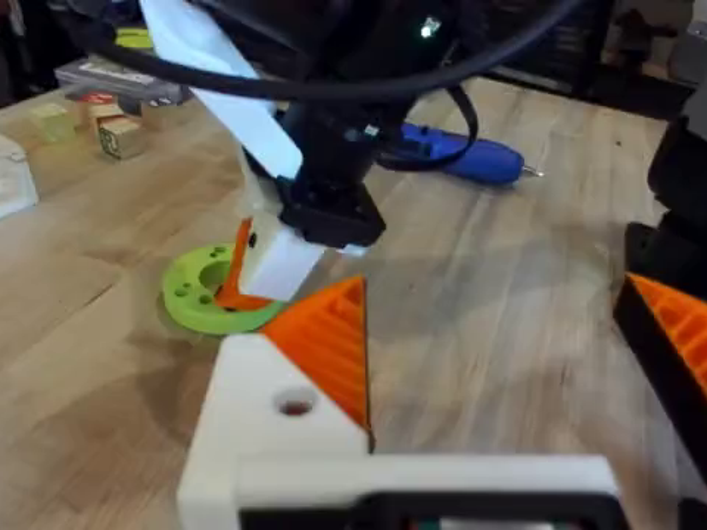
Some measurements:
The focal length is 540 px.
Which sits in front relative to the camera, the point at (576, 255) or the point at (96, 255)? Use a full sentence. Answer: The nearer to the camera, of the point at (576, 255) and the point at (96, 255), is the point at (96, 255).
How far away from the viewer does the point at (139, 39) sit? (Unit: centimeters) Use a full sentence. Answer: The range from the camera to the point at (139, 39) is 70.3 cm.
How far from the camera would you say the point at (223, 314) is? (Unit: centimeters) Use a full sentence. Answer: In camera coordinates, the point at (223, 314) has a depth of 37.0 cm.
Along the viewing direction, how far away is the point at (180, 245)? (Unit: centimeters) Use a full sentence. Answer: From the viewpoint of this photo, the point at (180, 245) is 45.8 cm away.
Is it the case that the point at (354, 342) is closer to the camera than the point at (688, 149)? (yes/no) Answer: Yes
